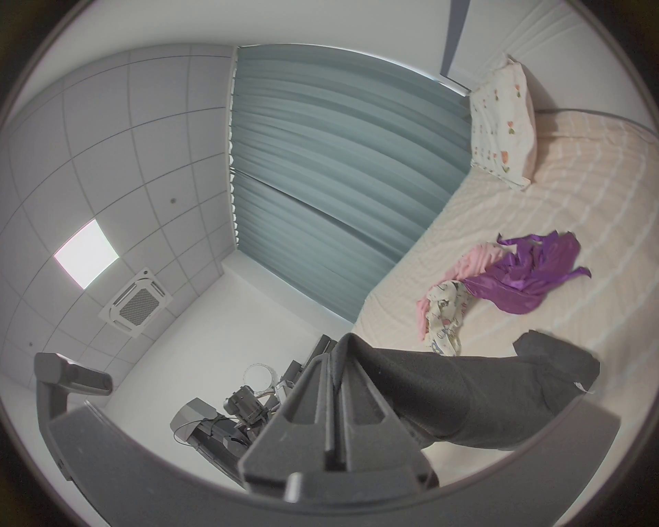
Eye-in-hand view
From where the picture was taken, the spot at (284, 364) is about 274.7 centimetres away.
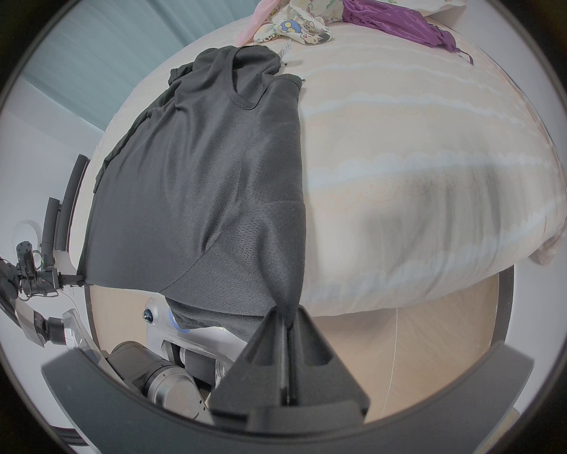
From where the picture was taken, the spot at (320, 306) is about 10.0 centimetres away.
